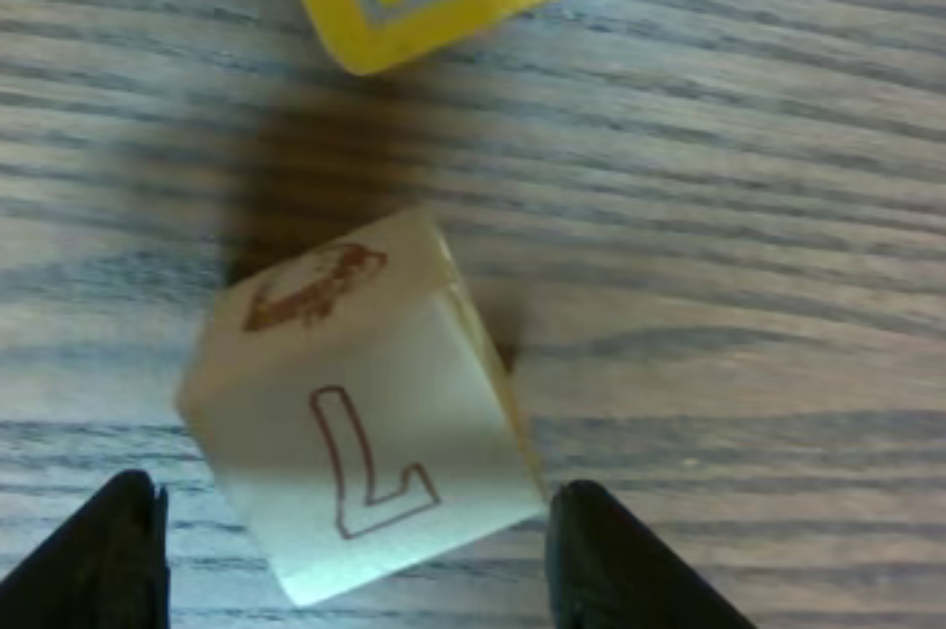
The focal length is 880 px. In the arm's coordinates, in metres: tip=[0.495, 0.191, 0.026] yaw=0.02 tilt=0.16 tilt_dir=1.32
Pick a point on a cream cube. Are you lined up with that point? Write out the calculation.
Cream cube: at (348, 410)
Going straight down, the gripper lands at: (377, 522)
Gap right in the image: about -0.004 m
Gap up in the image: about 0.015 m
Image right, in the arm's axes = (cos(yaw), sin(yaw)) = (cos(0.02), sin(0.02)) = (1.000, 0.020)
Image up, in the arm's axes = (-sin(yaw), cos(yaw)) = (-0.020, 1.000)
Move = gap right * image right + gap up * image up = -0.004 * (1.000, 0.020) + 0.015 * (-0.020, 1.000) = (-0.004, 0.015) m
New position = tip + move = (0.495, 0.191) + (-0.004, 0.015) = (0.491, 0.206) m
Length of the move = sqrt((-0.004)^2 + 0.015^2) = 0.016 m
Lined up (within 0.02 m)? 0.016 < 0.02, so yes
